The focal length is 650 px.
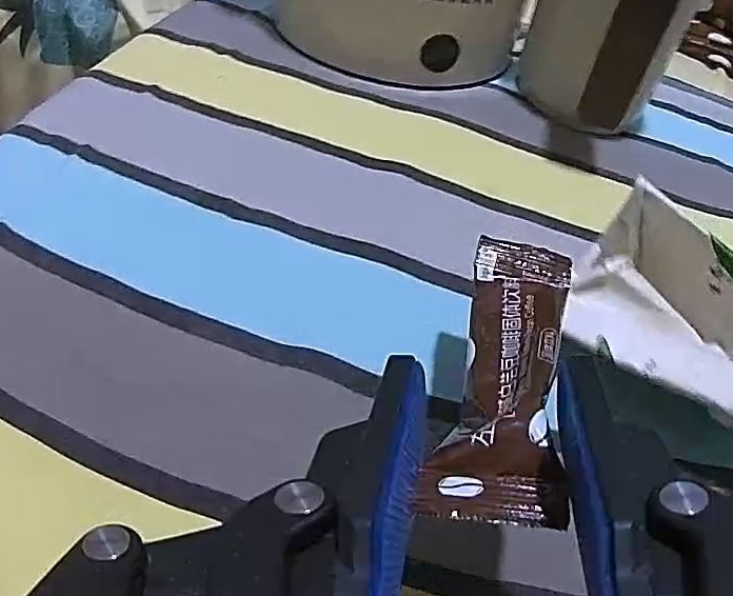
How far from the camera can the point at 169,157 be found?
238 mm

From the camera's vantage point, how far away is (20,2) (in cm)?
49.1

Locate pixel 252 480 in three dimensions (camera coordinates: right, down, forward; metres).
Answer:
(-0.030, 0.046, 0.158)

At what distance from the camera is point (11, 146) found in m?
0.223

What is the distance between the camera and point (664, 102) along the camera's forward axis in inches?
14.09

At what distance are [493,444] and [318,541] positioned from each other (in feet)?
0.154

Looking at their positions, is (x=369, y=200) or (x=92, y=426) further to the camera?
(x=369, y=200)

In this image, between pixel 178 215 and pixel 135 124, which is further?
pixel 135 124

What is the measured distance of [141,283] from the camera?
0.638 ft

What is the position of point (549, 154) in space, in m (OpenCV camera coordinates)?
(0.085, -0.067, 0.289)

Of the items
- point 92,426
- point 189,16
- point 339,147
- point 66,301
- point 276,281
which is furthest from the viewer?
point 189,16

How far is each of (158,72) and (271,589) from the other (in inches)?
10.30

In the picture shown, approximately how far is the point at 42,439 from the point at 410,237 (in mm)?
142

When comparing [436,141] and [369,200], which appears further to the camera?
[436,141]

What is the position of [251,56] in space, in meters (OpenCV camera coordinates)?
(-0.061, -0.116, 0.303)

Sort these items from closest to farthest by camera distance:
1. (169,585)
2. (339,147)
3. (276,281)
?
(169,585) → (276,281) → (339,147)

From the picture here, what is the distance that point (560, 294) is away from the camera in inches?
5.84

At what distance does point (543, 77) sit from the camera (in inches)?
11.99

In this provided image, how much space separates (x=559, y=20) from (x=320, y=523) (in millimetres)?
274

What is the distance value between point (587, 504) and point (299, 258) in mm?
146

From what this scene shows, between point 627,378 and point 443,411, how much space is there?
66 mm

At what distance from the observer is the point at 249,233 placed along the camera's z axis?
21.8 centimetres

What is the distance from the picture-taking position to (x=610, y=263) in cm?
20.7
